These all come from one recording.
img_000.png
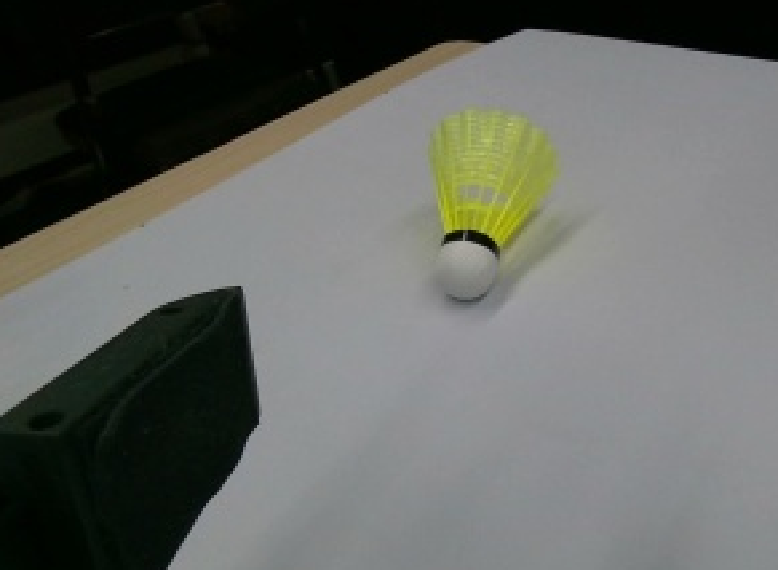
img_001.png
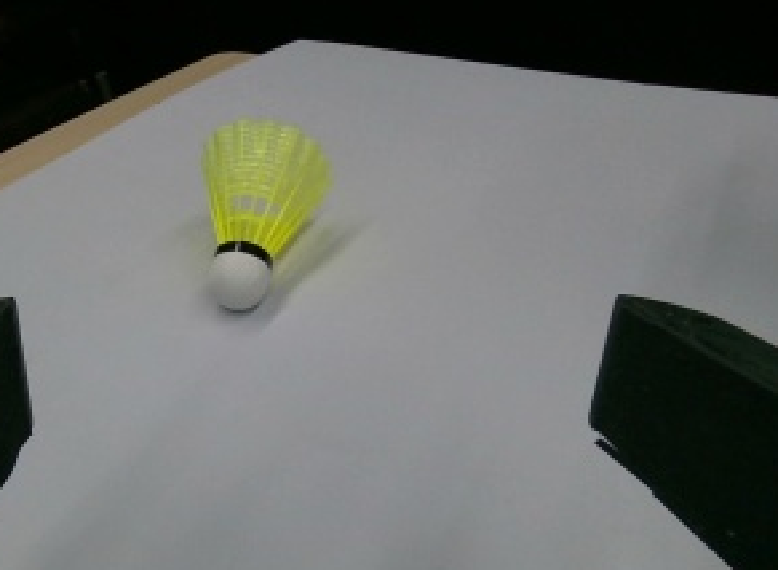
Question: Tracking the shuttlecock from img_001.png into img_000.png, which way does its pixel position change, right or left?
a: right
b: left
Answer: a

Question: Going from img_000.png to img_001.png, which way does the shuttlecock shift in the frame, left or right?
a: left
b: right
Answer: a

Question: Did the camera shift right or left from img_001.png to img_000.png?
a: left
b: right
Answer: a

